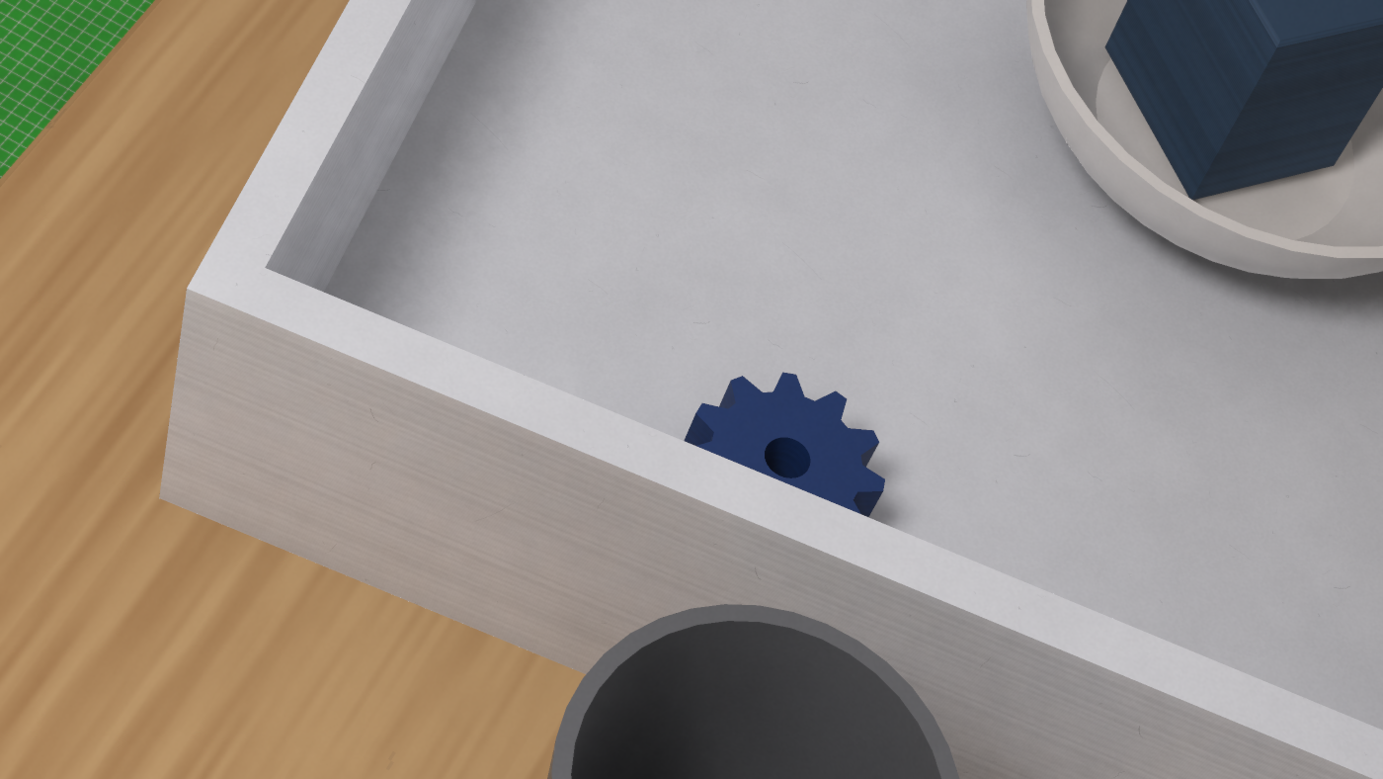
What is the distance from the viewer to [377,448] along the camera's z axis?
50.9 centimetres

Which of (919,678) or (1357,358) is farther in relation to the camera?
(1357,358)

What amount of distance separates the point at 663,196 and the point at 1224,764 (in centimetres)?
19.1

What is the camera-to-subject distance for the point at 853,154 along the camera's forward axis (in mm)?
634

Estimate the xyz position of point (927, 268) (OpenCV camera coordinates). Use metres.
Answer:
(0.054, -0.027, 0.621)

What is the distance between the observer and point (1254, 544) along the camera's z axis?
60.1 cm

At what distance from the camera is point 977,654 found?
1.635ft

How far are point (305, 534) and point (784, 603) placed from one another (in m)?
0.101

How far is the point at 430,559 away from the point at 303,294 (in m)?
0.068

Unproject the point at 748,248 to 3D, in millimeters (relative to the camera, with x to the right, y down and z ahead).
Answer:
(13, -32, 613)

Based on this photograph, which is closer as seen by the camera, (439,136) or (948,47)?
(439,136)

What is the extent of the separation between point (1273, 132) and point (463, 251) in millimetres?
189

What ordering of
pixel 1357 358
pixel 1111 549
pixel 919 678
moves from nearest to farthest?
1. pixel 919 678
2. pixel 1111 549
3. pixel 1357 358

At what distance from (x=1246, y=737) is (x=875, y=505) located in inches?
4.58

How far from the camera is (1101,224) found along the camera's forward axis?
25.20 inches

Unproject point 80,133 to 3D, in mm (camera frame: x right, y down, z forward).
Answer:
(-132, -55, 592)

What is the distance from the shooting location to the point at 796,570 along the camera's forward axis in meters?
0.496

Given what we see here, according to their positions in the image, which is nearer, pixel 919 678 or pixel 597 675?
pixel 597 675

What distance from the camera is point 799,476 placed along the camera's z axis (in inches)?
21.86

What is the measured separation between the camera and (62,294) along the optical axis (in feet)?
1.868

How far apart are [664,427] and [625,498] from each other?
8.8 cm

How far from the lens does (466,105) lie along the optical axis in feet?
2.022

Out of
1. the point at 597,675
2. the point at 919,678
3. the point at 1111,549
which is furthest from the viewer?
the point at 1111,549
